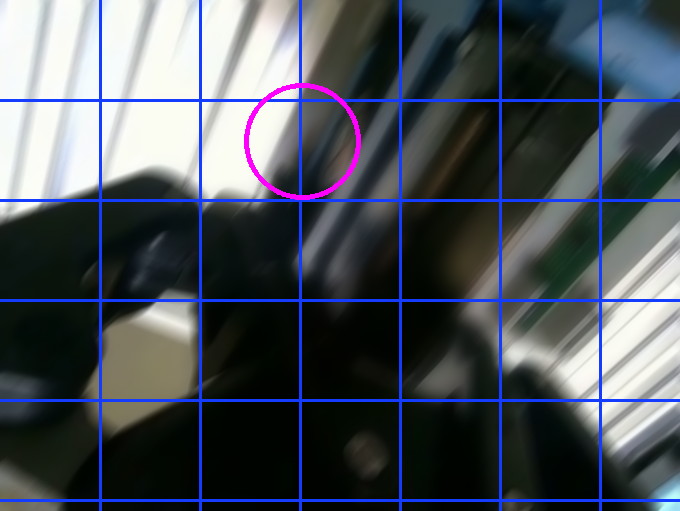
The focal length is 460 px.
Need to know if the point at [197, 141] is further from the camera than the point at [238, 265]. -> yep
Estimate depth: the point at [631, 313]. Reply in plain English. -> From the viewpoint of this photo, the point at [631, 313] is 11.3 inches away.
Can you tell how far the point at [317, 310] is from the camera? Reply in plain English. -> From the viewpoint of this photo, the point at [317, 310] is 3.5 inches away.
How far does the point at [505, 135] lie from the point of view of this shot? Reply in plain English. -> The camera is separated from the point at [505, 135] by 3.0 inches.
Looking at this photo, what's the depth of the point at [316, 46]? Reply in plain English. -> Relative to the camera, the point at [316, 46] sits at a depth of 8.0 inches.
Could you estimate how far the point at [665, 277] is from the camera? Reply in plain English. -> The camera is separated from the point at [665, 277] by 10.7 inches.
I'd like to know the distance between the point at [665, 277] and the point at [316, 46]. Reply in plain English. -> Measured in 3D, the distance from the point at [665, 277] to the point at [316, 46] is 9.4 inches.
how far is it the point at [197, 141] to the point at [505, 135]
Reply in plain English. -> In the real scene, the point at [197, 141] and the point at [505, 135] are separated by 7.2 inches, point to point.
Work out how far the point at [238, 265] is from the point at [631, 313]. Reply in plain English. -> The vector from the point at [238, 265] to the point at [631, 313] has a length of 10.9 inches.
